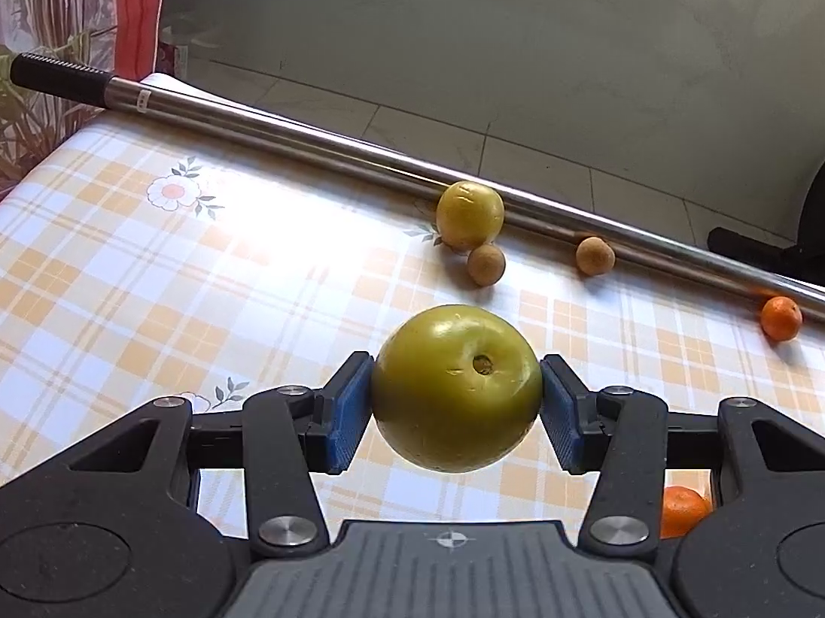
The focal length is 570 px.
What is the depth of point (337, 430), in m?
0.102
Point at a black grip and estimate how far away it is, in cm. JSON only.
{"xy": [35, 71], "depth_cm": 39.3}
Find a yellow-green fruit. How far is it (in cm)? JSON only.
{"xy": [457, 383], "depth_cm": 12.6}
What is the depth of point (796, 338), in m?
0.411
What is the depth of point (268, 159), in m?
0.411
